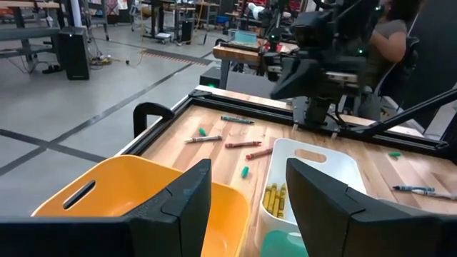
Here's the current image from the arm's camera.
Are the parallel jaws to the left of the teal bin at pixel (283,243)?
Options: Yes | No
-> Yes
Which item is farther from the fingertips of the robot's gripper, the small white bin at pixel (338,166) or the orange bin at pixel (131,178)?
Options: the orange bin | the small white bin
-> the small white bin
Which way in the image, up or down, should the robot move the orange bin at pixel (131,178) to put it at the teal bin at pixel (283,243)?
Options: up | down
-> down
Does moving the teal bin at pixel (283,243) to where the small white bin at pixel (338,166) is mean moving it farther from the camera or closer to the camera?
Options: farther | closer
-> farther
